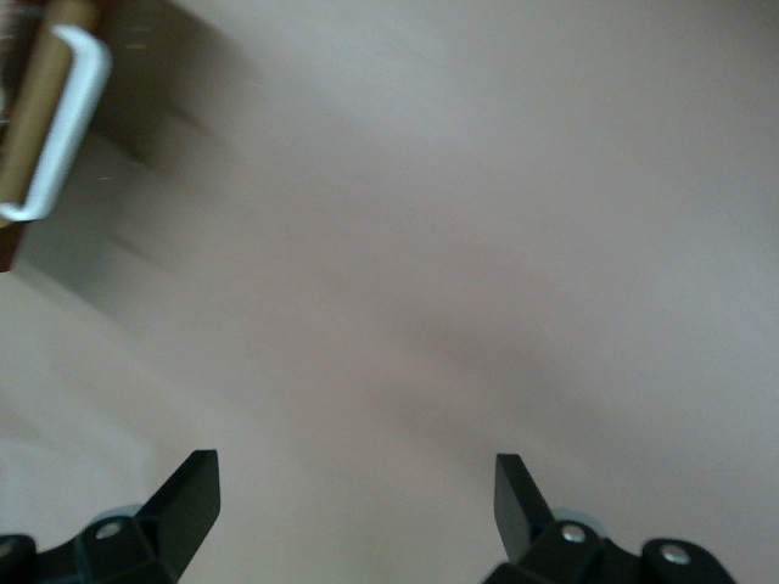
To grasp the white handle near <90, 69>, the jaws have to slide left.
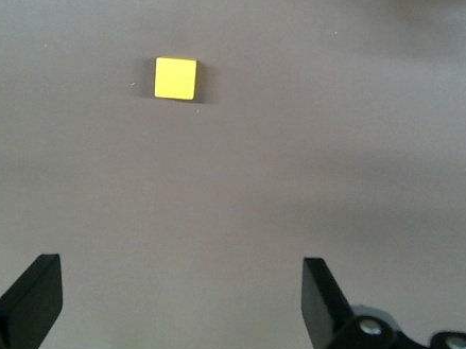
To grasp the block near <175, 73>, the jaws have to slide left.
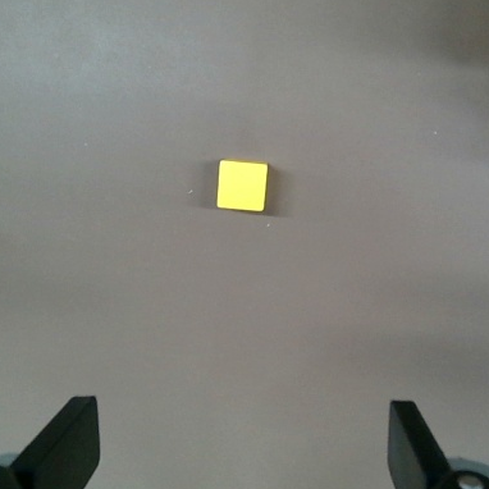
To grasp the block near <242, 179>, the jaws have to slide left.
